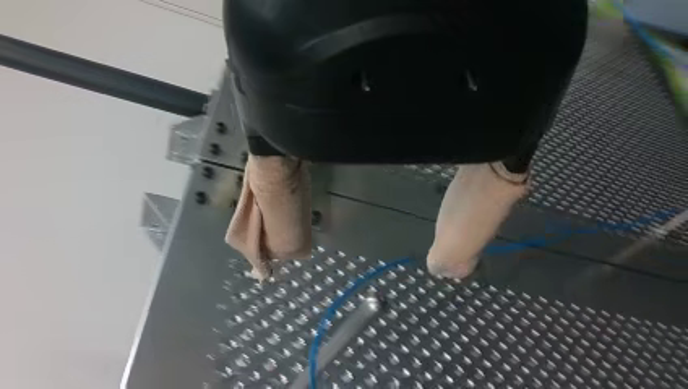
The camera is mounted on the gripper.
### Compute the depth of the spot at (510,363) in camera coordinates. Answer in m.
Approximately 0.443 m.

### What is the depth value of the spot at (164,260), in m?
Approximately 0.384 m.

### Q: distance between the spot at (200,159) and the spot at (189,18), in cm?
Approximately 24.4 cm.

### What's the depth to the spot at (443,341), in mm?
Approximately 432 mm.

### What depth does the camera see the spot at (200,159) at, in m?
Approximately 0.452 m.

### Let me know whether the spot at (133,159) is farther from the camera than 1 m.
No.

